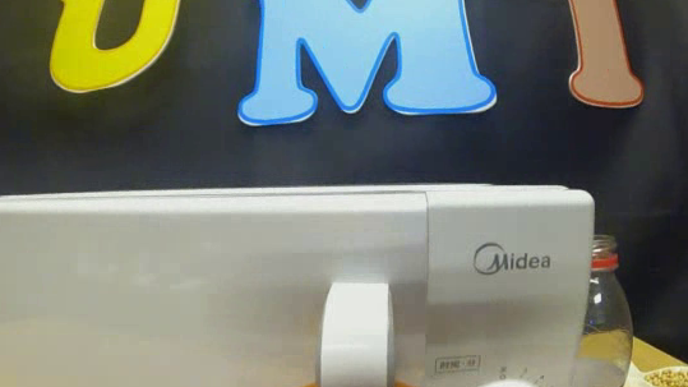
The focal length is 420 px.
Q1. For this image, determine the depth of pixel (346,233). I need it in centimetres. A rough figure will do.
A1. 15

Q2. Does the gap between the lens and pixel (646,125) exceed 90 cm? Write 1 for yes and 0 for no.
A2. 0

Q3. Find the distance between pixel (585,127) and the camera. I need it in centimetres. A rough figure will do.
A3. 50

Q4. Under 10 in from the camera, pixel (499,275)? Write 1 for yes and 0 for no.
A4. 1

